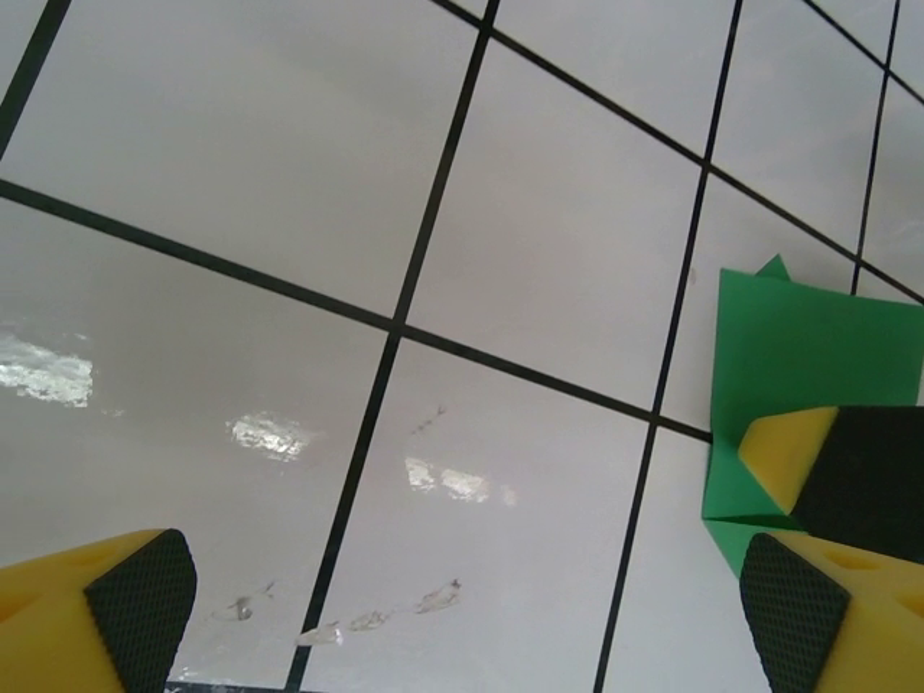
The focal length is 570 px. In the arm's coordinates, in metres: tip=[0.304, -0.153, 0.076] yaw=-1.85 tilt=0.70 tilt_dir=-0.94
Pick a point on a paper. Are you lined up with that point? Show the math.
Paper: at (816, 354)
Going straight down, the gripper lands at: (350, 493)
Error right in the image: about 0.198 m
Error up in the image: about 0.043 m
Image right, in the arm's axes = (cos(yaw), sin(yaw)) = (cos(-1.85), sin(-1.85)) = (-0.276, -0.961)
Image up, in the arm's axes = (-sin(yaw), cos(yaw)) = (0.961, -0.276)
Move = error right * image right + error up * image up = 0.198 * (-0.276, -0.961) + 0.043 * (0.961, -0.276) = (-0.013, -0.202) m
New position = tip + move = (0.304, -0.153) + (-0.013, -0.202) = (0.291, -0.355) m
Length of the move = sqrt((-0.013)^2 + (-0.202)^2) = 0.202 m
Lined up (within 0.02 m)? 0.202 >= 0.02, so no
